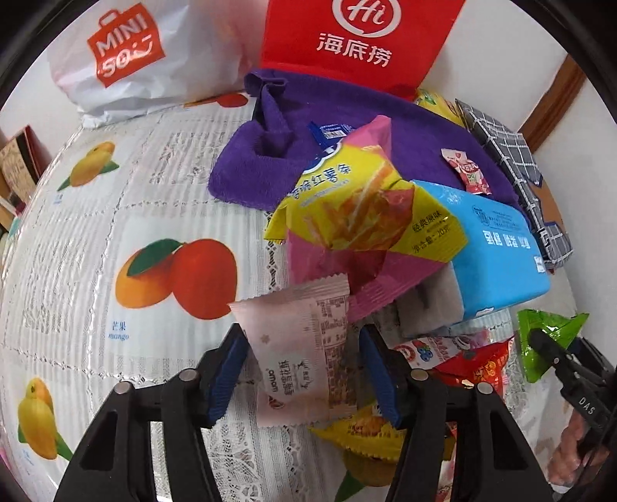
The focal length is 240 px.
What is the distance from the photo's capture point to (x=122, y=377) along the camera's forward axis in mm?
93

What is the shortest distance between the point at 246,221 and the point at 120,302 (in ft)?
0.324

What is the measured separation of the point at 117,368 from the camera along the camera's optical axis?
0.310 ft

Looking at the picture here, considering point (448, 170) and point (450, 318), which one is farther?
point (448, 170)

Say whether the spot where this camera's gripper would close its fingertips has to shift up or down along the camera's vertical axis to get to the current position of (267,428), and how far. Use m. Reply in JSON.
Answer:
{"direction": "down", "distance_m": 0.047}

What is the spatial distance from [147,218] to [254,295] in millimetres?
97

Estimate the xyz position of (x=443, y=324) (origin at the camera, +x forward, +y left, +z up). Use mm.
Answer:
(105, -72, -29)

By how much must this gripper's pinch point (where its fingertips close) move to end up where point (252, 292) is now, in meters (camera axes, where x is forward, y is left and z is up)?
(0.003, 0.029, 0.021)

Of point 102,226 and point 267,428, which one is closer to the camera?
point 267,428

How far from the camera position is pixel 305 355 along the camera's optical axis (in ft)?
0.318

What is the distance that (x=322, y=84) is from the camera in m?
0.235

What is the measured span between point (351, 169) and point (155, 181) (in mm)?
156

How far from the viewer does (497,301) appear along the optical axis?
0.321 ft

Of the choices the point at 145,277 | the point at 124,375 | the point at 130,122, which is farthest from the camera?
the point at 130,122

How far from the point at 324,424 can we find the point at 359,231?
0.328 feet

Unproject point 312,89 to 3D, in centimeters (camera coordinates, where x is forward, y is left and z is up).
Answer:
(23.7, -1.0, 22.6)

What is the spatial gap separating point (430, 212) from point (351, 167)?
1.71 inches

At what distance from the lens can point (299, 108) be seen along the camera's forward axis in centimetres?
23.3

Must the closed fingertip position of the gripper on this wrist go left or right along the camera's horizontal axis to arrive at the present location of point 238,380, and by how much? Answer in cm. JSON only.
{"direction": "left", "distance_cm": 3.4}

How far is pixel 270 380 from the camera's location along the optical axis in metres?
0.095

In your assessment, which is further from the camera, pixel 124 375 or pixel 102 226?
pixel 102 226

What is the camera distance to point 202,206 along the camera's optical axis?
0.152 m

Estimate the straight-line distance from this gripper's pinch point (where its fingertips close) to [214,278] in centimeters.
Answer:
6.0

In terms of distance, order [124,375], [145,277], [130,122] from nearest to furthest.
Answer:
[124,375] < [145,277] < [130,122]

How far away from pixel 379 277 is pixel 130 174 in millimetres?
209

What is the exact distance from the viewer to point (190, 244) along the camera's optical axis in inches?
5.42

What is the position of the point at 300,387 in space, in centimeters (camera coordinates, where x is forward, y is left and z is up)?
(9.7, 0.2, -5.4)
